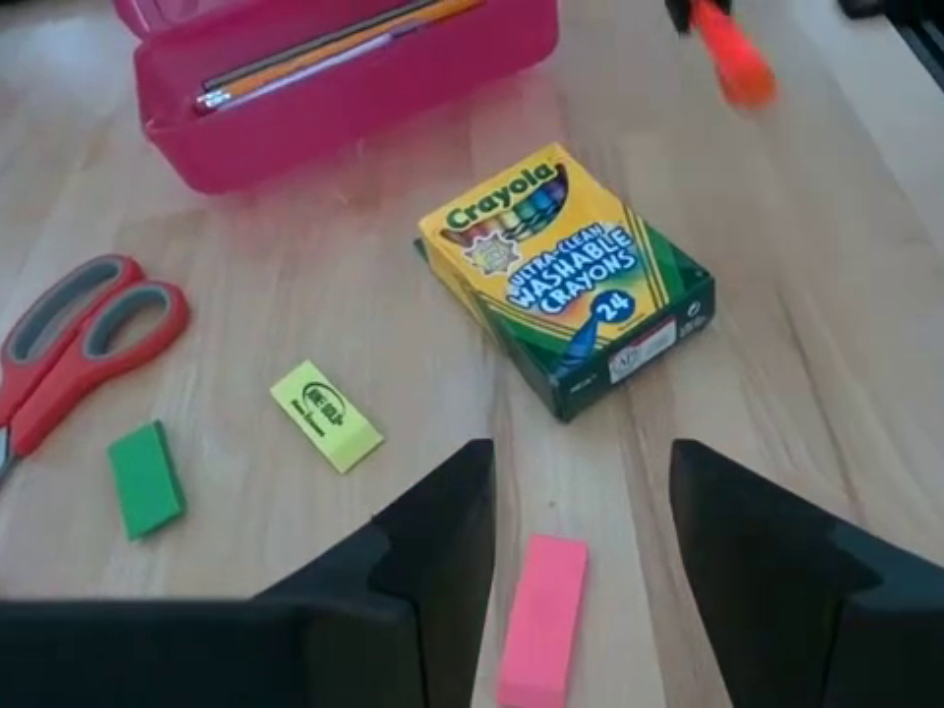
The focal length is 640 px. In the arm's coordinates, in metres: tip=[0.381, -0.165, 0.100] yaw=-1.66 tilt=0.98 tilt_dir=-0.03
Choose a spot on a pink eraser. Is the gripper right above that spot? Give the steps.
Pink eraser: at (530, 679)
Spot straight below the gripper: (595, 623)
Offset right in the image ≈ -0.020 m
Offset up in the image ≈ -0.016 m
Image right, in the arm's axes = (cos(yaw), sin(yaw)) = (cos(-1.66), sin(-1.66)) = (-0.089, -0.996)
Image up, in the arm's axes = (-sin(yaw), cos(yaw)) = (0.996, -0.089)
Move = offset right × image right + offset up × image up = -0.020 × (-0.089, -0.996) + (-0.016) × (0.996, -0.089) = (-0.014, 0.021) m
Target = tip + move = (0.381, -0.165) + (-0.014, 0.021) = (0.367, -0.144) m
Length of the move = √((-0.014)² + 0.021²) = 0.025 m
Lined up (within 0.02 m)? 0.025 ≥ 0.02, so no
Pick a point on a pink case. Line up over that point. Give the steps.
Pink case: at (229, 148)
Spot straight below the gripper: (595, 623)
Offset right in the image ≈ -0.153 m
Offset up in the image ≈ 0.200 m
Image right, in the arm's axes = (cos(yaw), sin(yaw)) = (cos(-1.66), sin(-1.66)) = (-0.089, -0.996)
Image up, in the arm's axes = (-sin(yaw), cos(yaw)) = (0.996, -0.089)
Move = offset right × image right + offset up × image up = -0.153 × (-0.089, -0.996) + 0.200 × (0.996, -0.089) = (0.213, 0.135) m
Target = tip + move = (0.381, -0.165) + (0.213, 0.135) = (0.594, -0.030) m
Length of the move = √(0.213² + 0.135²) = 0.252 m
Lined up before the move (within 0.02 m)? 0.252 ≥ 0.02, so no
